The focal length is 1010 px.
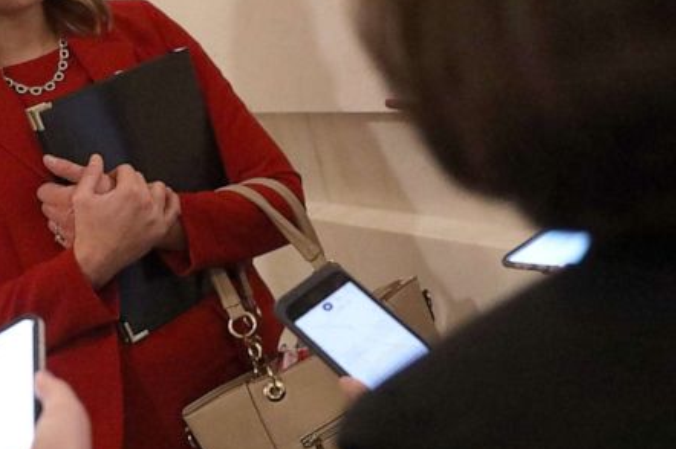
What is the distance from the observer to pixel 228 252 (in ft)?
4.43

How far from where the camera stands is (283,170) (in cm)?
146

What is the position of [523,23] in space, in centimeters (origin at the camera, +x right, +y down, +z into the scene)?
(9, -10, 54)

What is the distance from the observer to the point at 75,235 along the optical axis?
129 centimetres

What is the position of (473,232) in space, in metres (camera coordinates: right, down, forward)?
(0.21, 0.01, 1.64)

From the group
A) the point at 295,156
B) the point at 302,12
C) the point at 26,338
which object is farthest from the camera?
the point at 295,156

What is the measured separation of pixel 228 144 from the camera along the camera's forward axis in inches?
57.2

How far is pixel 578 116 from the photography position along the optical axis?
54 cm

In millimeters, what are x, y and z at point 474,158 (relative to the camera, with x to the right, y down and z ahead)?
(76, -38, 592)

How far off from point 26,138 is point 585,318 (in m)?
0.97

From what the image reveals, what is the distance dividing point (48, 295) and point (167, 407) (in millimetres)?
232

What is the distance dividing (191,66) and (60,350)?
43 cm

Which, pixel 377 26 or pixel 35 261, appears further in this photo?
pixel 35 261

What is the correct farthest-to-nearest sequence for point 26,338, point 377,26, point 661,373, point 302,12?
point 302,12 → point 26,338 → point 377,26 → point 661,373

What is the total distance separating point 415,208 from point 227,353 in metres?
0.50

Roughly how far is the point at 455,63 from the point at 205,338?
0.89m

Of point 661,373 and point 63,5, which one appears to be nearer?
point 661,373

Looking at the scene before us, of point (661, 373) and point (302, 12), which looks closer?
point (661, 373)

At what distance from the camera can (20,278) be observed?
1.27 m

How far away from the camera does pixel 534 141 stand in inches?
22.0

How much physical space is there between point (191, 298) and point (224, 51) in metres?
0.70

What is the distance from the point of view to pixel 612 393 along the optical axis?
0.51 m

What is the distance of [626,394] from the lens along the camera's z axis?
1.67 feet
